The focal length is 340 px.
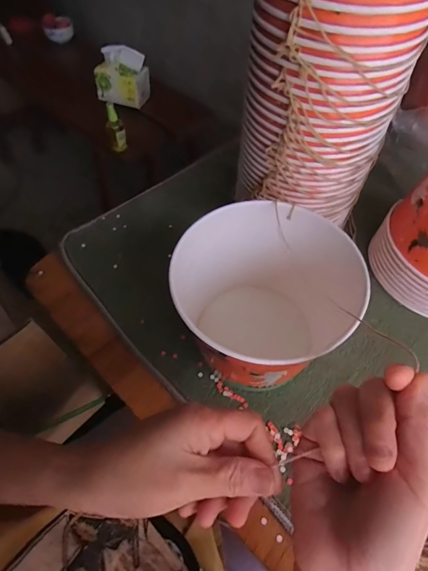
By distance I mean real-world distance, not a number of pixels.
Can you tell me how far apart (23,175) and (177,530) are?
1.474 m

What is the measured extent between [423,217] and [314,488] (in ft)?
0.988

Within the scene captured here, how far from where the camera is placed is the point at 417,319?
416mm

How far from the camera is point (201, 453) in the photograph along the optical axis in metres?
0.211

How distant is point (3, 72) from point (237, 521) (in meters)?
1.618

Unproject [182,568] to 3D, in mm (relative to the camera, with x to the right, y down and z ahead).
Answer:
(-28, 253, 302)

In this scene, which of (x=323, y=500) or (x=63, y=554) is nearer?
(x=323, y=500)

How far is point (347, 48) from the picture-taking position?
281mm

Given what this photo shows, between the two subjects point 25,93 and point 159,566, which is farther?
point 25,93

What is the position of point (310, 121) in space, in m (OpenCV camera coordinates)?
(0.091, -0.156, 0.321)

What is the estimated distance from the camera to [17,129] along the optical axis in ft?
4.511

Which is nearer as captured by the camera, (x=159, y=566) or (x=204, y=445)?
(x=204, y=445)

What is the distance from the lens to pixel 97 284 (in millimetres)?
447

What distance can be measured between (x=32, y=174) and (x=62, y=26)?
55.9 centimetres

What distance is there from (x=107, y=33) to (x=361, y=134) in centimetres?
154.3

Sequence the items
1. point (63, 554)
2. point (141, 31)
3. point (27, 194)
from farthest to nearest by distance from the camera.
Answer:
point (27, 194), point (141, 31), point (63, 554)

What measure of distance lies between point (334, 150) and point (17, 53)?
56.15 inches

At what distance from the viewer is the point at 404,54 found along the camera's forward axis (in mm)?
292

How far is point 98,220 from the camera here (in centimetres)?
49.1

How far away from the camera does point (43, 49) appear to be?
4.220 feet

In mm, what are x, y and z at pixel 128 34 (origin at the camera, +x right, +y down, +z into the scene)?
(-347, -1015, 1364)

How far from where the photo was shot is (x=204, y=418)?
0.696ft

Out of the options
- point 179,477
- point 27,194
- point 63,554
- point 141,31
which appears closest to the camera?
point 179,477
